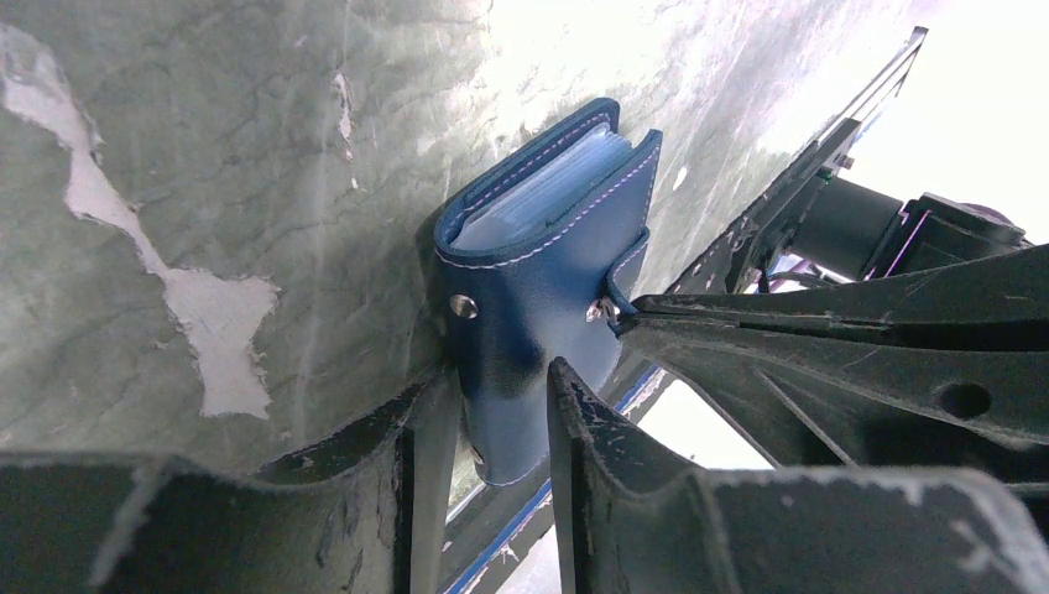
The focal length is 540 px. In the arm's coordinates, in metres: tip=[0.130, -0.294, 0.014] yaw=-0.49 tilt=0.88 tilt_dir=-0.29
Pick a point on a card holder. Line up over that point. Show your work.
Card holder: pixel (537, 290)
Where the gripper would land: (501, 363)
Offset right in the image ~ 0.003 m
Offset up in the image ~ 0.030 m
Image right, in the arm's axes = (cos(yaw), sin(yaw)) = (cos(-0.49), sin(-0.49)) = (0.882, -0.471)
Image up, in the arm's axes = (-sin(yaw), cos(yaw)) = (0.471, 0.882)
Move = offset right * image right + offset up * image up = 0.003 * (0.882, -0.471) + 0.030 * (0.471, 0.882) = (0.017, 0.025) m
Target = tip + move = (0.130, -0.294) + (0.017, 0.025) = (0.147, -0.269) m
Length of the move = sqrt(0.017**2 + 0.025**2) = 0.030 m
Already lined up (within 0.02 m)? 0.030 >= 0.02, so no
